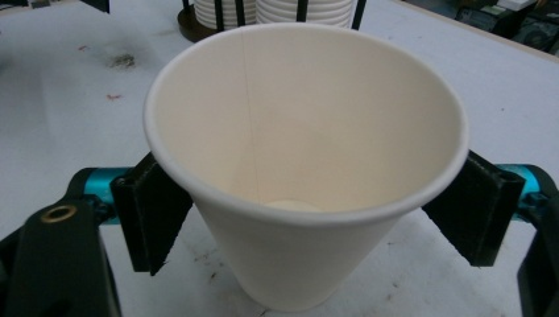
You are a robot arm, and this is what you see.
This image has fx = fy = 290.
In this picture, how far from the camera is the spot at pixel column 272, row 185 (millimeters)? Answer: 124mm or so.
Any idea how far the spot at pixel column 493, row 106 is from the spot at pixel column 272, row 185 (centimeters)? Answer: Close to 20.1cm.
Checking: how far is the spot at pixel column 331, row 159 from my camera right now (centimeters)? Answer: 10.6cm from the camera.
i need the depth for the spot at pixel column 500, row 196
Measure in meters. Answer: About 0.070m from the camera.
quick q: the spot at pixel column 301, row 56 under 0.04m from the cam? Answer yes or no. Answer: no
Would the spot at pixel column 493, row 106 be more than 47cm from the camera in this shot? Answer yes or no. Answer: no
